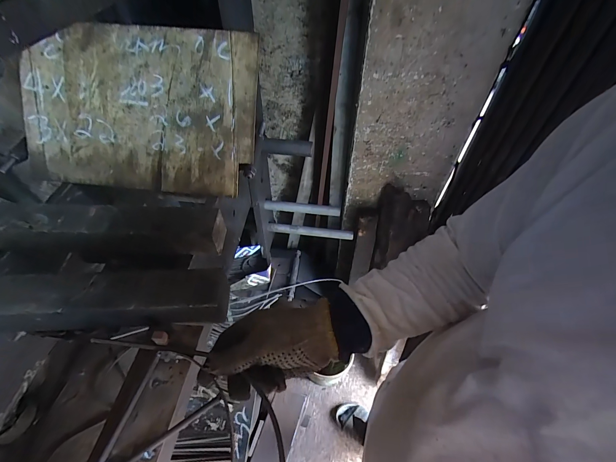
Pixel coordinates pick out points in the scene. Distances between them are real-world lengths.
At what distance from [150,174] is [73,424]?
3.998 ft

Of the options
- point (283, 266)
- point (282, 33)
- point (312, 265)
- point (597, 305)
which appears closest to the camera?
point (597, 305)

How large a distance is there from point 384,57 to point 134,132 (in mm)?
538

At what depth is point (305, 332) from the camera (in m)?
0.300

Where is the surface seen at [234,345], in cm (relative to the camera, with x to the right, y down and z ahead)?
(-7.7, 12.1, 30.7)

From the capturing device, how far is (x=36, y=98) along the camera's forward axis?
47.7 centimetres

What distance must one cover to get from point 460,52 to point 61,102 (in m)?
0.777

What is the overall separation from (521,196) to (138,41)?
1.825ft

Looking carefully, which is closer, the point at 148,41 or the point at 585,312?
the point at 585,312

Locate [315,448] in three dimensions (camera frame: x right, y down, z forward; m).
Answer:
(0.028, 0.786, 1.054)

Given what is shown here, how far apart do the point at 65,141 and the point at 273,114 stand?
588mm

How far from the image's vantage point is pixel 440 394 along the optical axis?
0.253 meters

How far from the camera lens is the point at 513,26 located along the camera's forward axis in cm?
61.1

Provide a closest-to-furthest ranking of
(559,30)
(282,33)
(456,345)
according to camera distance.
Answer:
(456,345), (559,30), (282,33)

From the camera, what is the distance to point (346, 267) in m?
1.315

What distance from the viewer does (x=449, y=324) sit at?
350mm

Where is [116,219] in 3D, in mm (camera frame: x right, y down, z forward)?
(-254, -15, 386)

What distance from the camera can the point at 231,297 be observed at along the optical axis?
3.223 ft

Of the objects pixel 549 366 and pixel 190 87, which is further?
pixel 190 87

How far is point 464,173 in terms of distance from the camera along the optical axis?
844 mm

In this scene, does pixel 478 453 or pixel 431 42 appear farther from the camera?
pixel 431 42

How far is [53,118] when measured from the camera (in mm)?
483

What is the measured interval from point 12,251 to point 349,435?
112.3 centimetres
